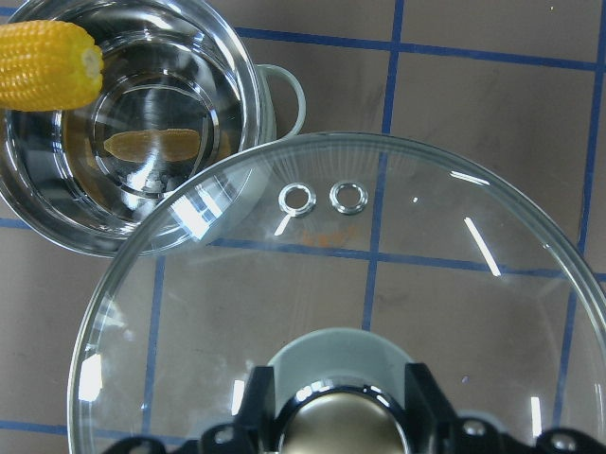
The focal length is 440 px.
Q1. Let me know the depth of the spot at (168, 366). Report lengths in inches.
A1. 17.5

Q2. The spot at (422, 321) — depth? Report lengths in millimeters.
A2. 498

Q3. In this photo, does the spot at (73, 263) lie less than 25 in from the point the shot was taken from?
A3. yes

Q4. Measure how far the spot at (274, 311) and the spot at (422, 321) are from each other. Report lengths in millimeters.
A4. 172

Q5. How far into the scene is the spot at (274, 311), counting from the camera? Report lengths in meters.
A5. 0.455

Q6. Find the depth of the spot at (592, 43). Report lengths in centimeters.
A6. 49.2

